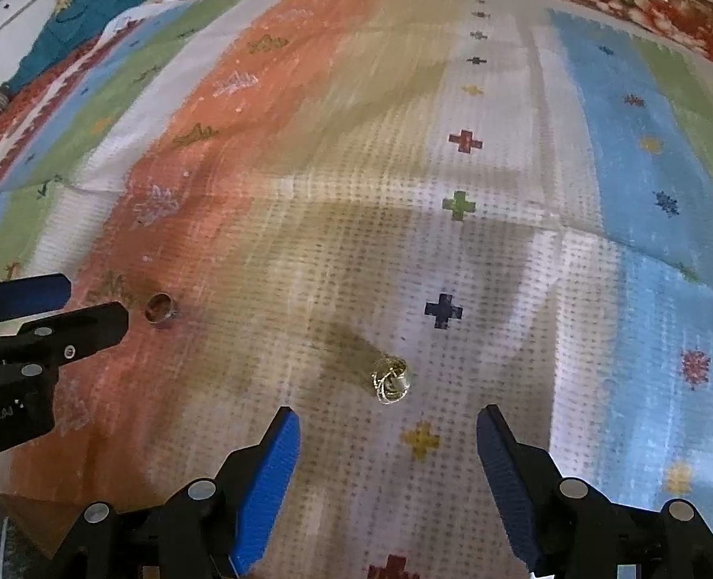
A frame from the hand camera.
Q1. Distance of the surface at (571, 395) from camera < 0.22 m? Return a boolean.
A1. True

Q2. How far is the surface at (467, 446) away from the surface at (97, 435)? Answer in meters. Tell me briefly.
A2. Estimated: 0.185 m.

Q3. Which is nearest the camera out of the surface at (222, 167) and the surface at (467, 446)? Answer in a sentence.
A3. I'd say the surface at (467, 446).

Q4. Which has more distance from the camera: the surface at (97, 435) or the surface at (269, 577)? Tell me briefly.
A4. Probably the surface at (97, 435).

